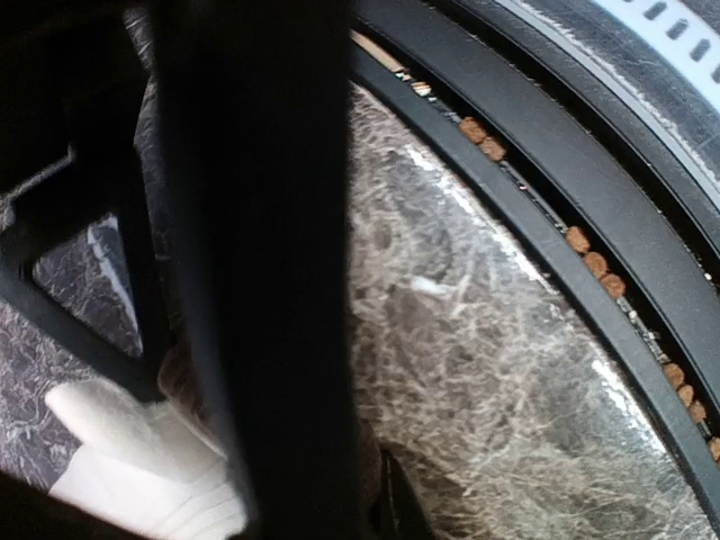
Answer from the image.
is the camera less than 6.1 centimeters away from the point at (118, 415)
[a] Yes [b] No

b

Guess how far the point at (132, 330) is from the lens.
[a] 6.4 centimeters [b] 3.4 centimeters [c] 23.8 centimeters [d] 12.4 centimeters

d

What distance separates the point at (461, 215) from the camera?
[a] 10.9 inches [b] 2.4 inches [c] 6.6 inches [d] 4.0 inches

d

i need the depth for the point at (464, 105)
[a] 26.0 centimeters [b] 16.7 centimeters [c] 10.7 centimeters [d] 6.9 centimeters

c

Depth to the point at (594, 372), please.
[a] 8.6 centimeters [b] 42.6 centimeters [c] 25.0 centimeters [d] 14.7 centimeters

a

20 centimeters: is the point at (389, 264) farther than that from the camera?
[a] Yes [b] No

b

